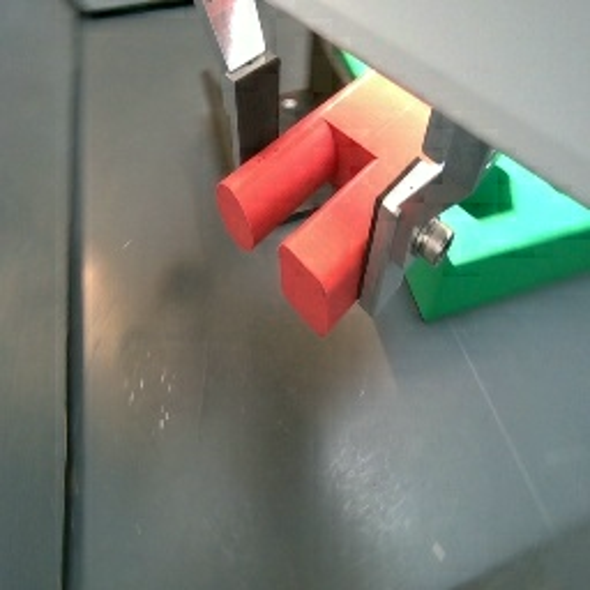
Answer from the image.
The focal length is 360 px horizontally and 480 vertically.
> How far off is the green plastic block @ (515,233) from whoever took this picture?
22.4 centimeters
